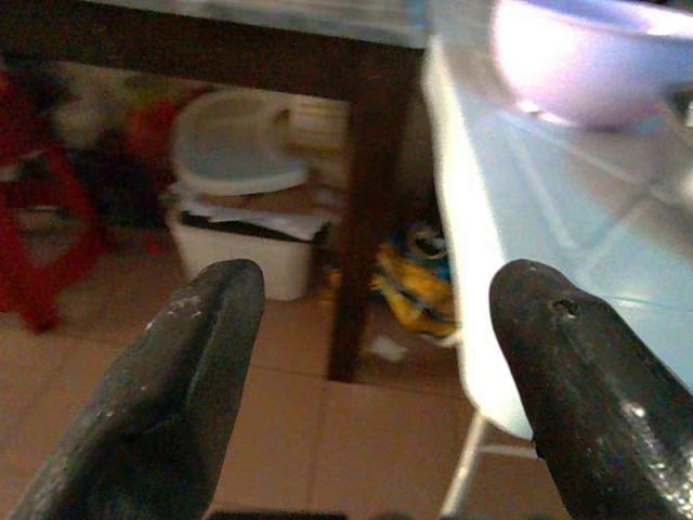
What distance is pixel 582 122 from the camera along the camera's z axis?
27.1 cm

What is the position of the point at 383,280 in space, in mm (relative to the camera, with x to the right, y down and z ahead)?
(68, 41, 913)

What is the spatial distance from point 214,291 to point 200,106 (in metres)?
1.104

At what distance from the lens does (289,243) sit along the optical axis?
924 millimetres

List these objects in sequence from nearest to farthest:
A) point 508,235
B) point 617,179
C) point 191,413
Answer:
point 191,413
point 508,235
point 617,179

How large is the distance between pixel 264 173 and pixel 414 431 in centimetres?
60.7

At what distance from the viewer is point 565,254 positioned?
0.180 m

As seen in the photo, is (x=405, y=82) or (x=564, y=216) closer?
(x=564, y=216)

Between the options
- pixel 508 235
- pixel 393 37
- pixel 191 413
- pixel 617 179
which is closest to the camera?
pixel 191 413

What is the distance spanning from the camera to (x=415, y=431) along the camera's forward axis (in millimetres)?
858

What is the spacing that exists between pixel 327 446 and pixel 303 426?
0.061 meters

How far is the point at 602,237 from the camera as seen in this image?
0.633 ft

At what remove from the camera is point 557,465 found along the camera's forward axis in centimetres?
7.1

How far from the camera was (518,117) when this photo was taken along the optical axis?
0.945 feet

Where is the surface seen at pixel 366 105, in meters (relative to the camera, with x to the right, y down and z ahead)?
(0.018, -0.182, 0.521)

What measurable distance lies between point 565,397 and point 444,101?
11.62 inches

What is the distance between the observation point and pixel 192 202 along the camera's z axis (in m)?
0.914

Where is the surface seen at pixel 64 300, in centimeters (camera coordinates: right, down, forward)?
(-65.8, 9.2, 101.1)

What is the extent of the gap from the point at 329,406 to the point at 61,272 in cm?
62.8

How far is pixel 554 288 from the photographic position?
82 mm

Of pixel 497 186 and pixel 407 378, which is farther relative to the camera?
pixel 407 378

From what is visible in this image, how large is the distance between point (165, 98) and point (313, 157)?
14.63 inches

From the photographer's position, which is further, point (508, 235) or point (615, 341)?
point (508, 235)
